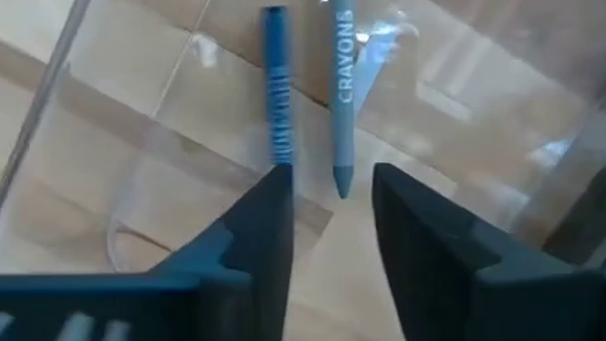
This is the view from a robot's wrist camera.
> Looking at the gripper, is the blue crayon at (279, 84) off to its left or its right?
Left
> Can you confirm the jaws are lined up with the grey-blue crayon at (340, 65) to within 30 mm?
Yes
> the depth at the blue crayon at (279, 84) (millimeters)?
158 mm
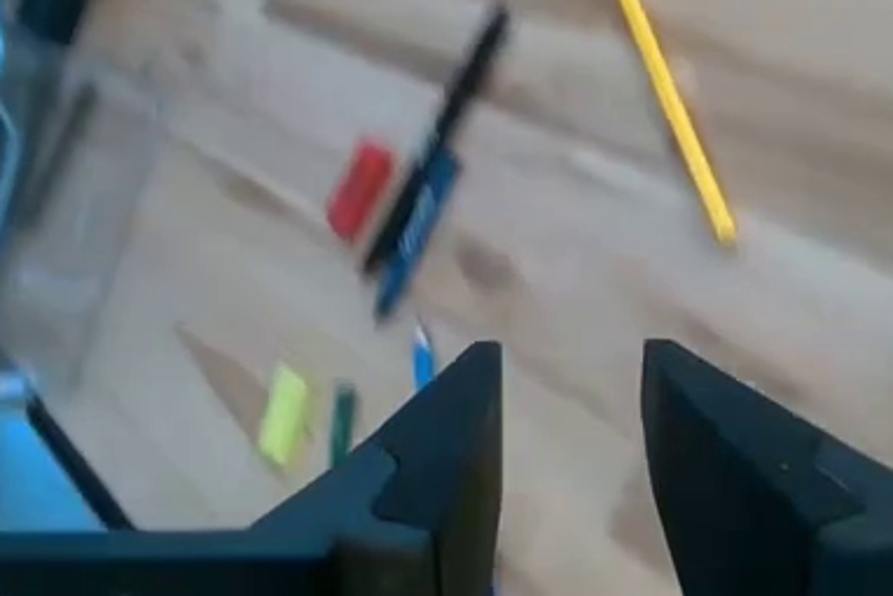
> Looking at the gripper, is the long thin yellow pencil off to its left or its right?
Right
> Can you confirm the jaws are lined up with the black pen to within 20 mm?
No
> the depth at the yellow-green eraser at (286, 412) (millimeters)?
397 mm
